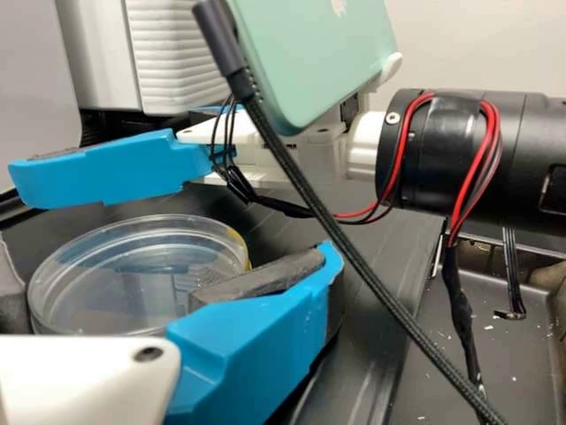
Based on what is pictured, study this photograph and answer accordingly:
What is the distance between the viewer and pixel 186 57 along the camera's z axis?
1.130 feet

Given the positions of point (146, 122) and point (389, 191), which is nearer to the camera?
point (389, 191)

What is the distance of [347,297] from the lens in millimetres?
183

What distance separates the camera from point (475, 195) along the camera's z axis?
0.451ft

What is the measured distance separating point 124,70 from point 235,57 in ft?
0.92

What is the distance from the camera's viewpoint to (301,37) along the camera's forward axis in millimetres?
128

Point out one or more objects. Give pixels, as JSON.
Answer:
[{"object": "petri dish", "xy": [133, 283]}]

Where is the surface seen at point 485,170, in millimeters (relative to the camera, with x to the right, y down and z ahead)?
(71, -14, 138)

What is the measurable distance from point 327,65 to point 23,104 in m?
0.25

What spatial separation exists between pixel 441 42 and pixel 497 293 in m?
0.33

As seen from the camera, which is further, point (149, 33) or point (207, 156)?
point (149, 33)

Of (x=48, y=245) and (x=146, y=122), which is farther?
(x=146, y=122)

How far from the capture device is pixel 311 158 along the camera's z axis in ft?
0.59

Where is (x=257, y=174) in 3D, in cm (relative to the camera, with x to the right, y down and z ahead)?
(-1.1, -1.8, 20.3)

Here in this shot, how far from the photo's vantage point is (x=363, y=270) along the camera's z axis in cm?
11.5

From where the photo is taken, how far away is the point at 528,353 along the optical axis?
0.35 meters

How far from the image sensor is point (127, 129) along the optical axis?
0.38 m

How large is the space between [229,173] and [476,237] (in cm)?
37.3
